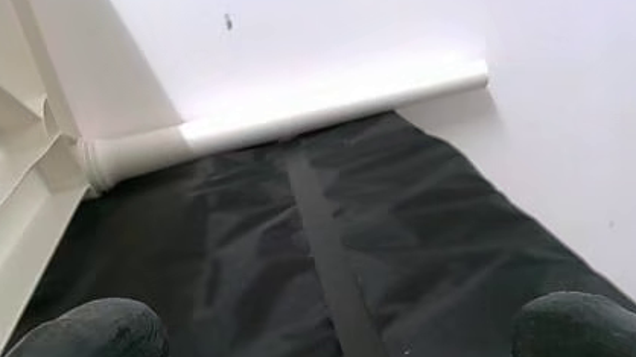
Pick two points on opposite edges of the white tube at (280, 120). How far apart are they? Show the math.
Actual size ≈ 35.1 cm
Opposite edges: (85, 168), (487, 70)
Size in the image = √((487 - 85)² + (168 - 70)²) = 414 px
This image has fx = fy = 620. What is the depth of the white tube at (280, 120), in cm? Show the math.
Distance from the camera = focal length · actual size / size in the image = 620 · 35.1 / 414 = 52.6 cm
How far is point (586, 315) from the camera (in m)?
0.084
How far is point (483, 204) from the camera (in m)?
0.361
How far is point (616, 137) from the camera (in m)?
0.556
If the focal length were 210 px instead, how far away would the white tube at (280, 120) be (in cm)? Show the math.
Distance from the camera = focal length · actual size / size in the image = 210 · 35.1 / 414 = 17.8 cm
